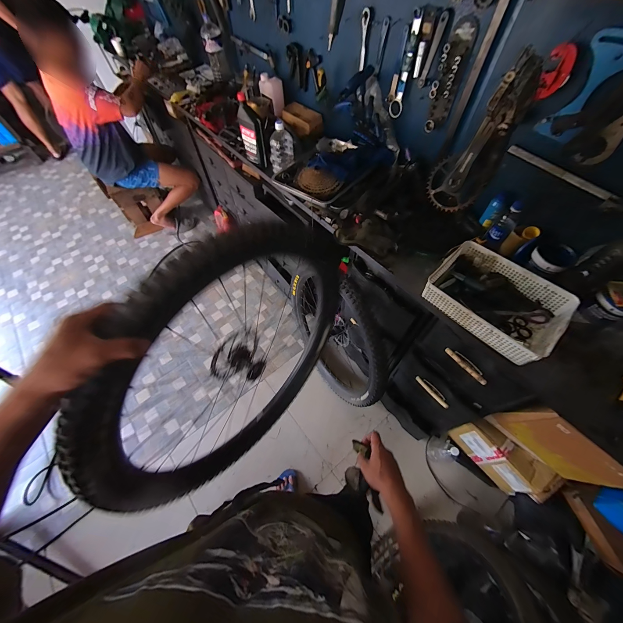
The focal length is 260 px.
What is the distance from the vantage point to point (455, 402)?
94.4cm

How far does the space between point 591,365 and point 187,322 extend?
1.88 m

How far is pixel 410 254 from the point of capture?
892 millimetres

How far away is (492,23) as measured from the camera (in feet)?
2.11

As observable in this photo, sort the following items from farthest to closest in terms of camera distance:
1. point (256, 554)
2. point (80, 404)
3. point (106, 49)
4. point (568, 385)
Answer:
point (106, 49) > point (568, 385) > point (80, 404) > point (256, 554)

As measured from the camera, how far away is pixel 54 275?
6.279ft

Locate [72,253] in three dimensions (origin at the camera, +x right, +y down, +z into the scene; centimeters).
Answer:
(-185.0, -44.7, 203.8)

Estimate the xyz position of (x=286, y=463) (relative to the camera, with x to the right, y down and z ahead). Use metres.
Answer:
(-0.127, 0.766, 1.322)

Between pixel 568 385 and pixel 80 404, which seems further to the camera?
pixel 568 385

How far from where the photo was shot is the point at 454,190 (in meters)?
0.68

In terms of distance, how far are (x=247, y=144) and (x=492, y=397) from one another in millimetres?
1309

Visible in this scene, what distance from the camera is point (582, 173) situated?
67.0cm

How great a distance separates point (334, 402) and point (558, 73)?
4.603ft

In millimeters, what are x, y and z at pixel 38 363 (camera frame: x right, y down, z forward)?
(-311, 59, 301)

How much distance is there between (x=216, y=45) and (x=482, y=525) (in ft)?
8.30

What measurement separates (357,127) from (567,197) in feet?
2.49

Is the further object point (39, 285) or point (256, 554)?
point (39, 285)

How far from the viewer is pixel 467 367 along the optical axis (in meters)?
0.80

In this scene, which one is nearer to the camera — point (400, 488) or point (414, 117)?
point (400, 488)

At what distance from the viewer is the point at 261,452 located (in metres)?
1.34

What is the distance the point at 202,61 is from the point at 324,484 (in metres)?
2.62

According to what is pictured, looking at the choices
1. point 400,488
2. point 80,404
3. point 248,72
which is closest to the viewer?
point 80,404

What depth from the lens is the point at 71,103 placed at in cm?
144.2
